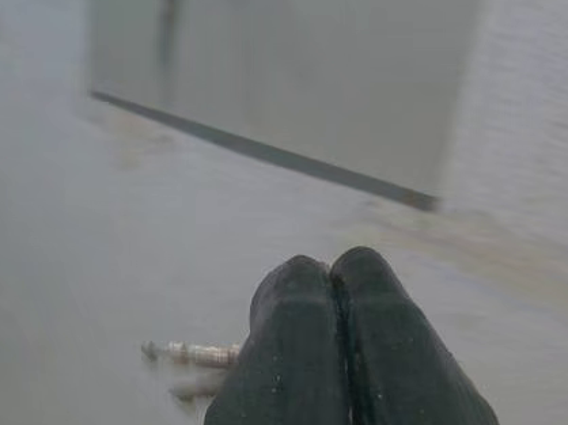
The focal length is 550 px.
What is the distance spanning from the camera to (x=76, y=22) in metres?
0.424

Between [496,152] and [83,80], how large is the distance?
0.320 m

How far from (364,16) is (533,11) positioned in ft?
0.260

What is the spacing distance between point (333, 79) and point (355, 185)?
0.058 metres

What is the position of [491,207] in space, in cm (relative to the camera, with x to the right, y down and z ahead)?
(10.0, -0.2, 26.6)

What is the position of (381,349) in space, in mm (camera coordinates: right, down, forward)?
(12, 17, 66)

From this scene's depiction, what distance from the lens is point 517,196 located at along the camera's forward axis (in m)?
0.258

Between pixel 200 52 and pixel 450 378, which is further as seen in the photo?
pixel 200 52

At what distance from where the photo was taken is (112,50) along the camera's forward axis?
1.330 feet

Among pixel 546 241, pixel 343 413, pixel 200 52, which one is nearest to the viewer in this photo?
pixel 343 413

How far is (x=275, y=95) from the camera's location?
326mm

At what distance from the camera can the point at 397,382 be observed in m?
0.062

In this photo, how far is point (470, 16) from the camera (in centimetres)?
25.3

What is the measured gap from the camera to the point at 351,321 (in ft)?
0.239

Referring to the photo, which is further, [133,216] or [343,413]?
[133,216]

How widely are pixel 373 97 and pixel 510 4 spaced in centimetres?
7.5

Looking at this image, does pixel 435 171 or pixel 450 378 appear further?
pixel 435 171

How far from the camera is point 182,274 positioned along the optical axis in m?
0.416

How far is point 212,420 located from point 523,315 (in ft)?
0.795

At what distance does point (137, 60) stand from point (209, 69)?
69 mm

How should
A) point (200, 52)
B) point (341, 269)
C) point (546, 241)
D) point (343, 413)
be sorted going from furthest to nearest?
point (200, 52) → point (546, 241) → point (341, 269) → point (343, 413)

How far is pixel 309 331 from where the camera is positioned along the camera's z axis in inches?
2.72

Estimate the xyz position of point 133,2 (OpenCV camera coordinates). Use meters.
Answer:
(-0.101, -0.141, 0.379)
